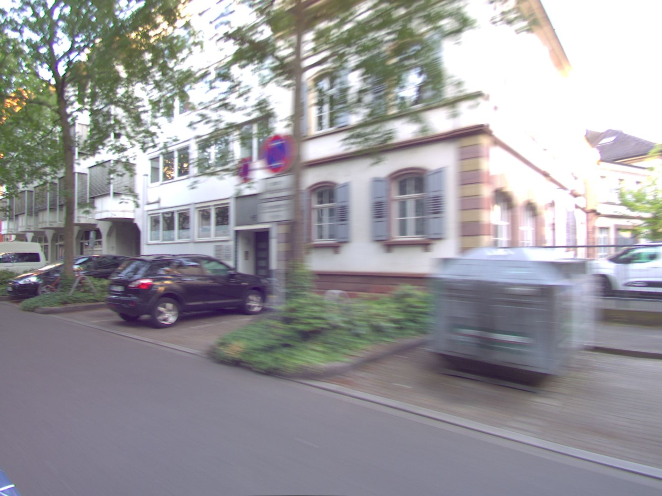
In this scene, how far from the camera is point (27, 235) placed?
32408mm

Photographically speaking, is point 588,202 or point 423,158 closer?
point 423,158

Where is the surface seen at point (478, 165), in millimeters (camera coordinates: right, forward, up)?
(3598, 10434, 1965)

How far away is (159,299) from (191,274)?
96cm

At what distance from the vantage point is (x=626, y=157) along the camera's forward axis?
116 ft

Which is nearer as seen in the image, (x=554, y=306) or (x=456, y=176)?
(x=554, y=306)

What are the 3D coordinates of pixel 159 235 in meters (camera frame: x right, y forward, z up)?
(-8.35, 19.58, 0.59)

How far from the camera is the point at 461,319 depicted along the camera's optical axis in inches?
365

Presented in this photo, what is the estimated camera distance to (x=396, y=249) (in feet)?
38.7

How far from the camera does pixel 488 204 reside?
10427 mm

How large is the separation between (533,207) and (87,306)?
15186 mm

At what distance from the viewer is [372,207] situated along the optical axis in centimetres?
1232

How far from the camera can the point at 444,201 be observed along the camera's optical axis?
35.8 feet

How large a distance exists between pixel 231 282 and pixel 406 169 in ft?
18.6

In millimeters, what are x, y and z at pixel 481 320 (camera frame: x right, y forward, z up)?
(3312, 9414, -1556)

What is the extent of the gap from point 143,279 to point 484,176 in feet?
27.1

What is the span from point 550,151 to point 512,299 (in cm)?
1357

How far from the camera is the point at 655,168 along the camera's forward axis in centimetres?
2882

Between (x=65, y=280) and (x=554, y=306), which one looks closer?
(x=554, y=306)

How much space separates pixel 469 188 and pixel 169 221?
640 inches

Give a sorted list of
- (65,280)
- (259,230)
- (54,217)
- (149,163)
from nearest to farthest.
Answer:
(65,280), (259,230), (149,163), (54,217)

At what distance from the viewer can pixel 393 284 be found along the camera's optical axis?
466 inches

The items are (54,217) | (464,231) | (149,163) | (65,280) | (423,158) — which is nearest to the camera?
(464,231)
